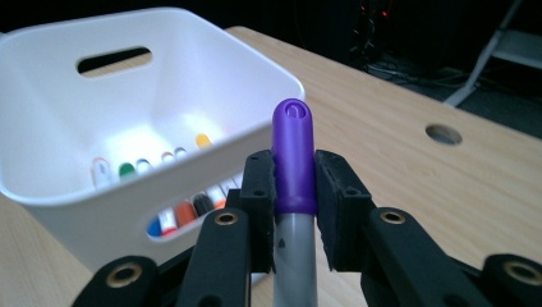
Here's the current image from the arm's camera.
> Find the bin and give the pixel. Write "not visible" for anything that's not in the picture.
(127,90)
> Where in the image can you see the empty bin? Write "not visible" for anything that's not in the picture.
not visible
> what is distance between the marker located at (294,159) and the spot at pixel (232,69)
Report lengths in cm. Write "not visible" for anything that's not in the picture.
The actual distance between the marker located at (294,159) and the spot at pixel (232,69) is close to 21.6 cm.
